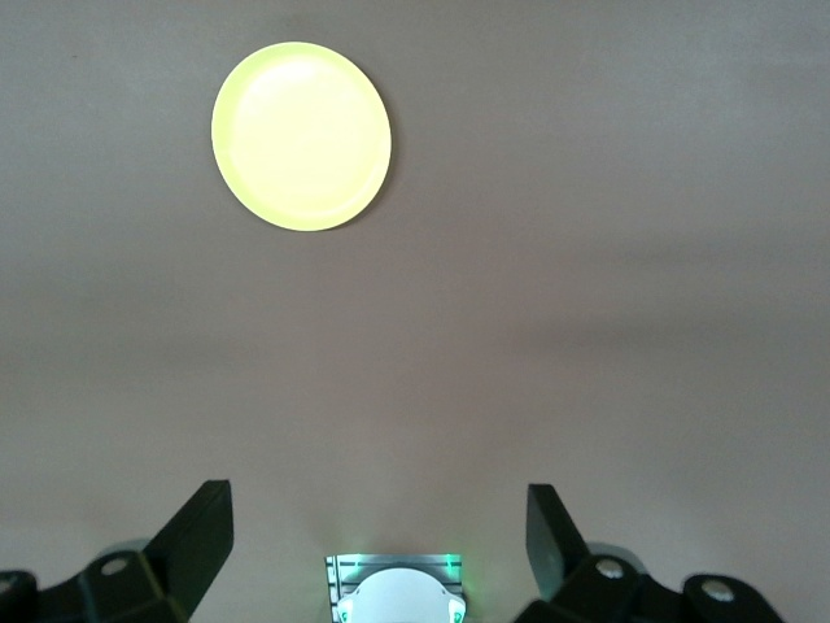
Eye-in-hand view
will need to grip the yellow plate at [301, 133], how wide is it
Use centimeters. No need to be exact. I'd estimate 19 centimeters.
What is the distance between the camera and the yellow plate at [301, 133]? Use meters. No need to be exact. Approximately 0.53 meters.
